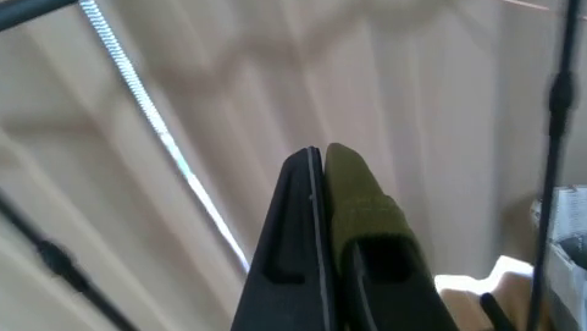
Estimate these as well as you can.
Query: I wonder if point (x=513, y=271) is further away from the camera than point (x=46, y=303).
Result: Yes
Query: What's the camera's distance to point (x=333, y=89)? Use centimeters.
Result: In this image, the depth of point (x=333, y=89) is roughly 74.5cm.
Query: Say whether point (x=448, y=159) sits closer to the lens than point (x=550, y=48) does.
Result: No
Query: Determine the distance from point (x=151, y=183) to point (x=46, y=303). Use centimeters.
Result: The distance of point (x=151, y=183) from point (x=46, y=303) is about 47.3cm.
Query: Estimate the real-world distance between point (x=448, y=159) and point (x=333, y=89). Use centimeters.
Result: The direct distance between point (x=448, y=159) and point (x=333, y=89) works out to 32.8cm.
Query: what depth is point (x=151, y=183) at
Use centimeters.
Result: Looking through the camera, point (x=151, y=183) is about 80.2cm away.
